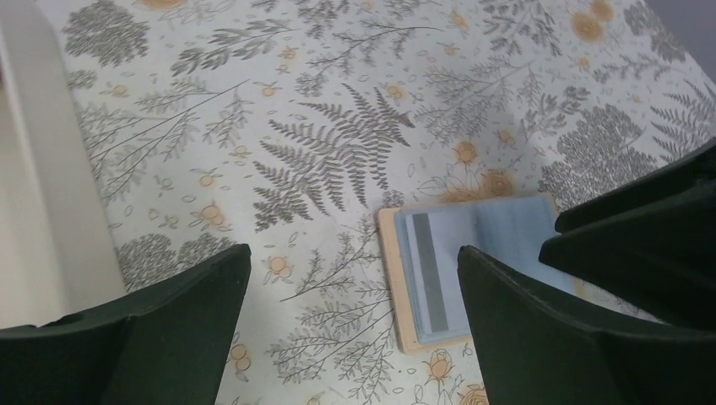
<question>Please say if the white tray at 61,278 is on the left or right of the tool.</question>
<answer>Should be left.</answer>
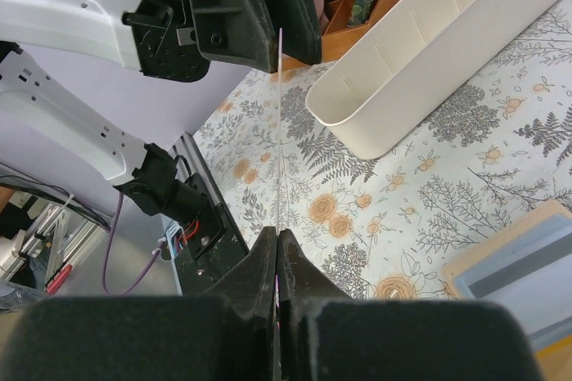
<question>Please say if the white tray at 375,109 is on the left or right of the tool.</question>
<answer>Should be right.</answer>
